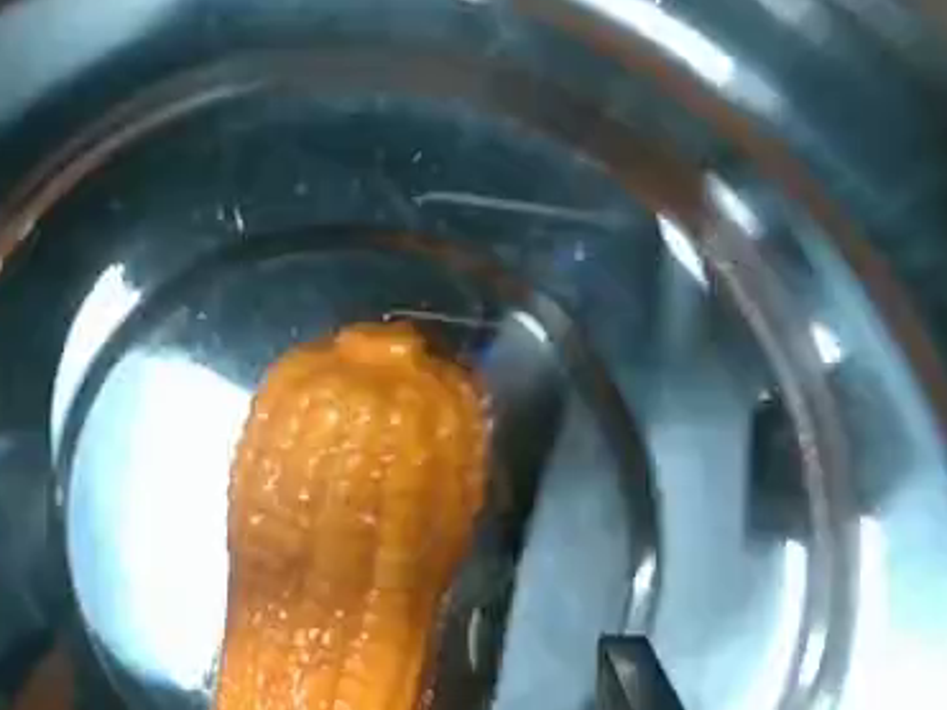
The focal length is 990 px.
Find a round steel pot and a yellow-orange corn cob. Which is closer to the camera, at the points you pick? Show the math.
Round steel pot: pixel (144, 70), depth ≈ 19.8 cm
Yellow-orange corn cob: pixel (358, 468), depth ≈ 16.9 cm
Depths: 16.9 < 19.8
Answer: yellow-orange corn cob
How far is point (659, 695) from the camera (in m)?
0.121
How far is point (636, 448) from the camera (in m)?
0.211
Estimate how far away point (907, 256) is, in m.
0.180
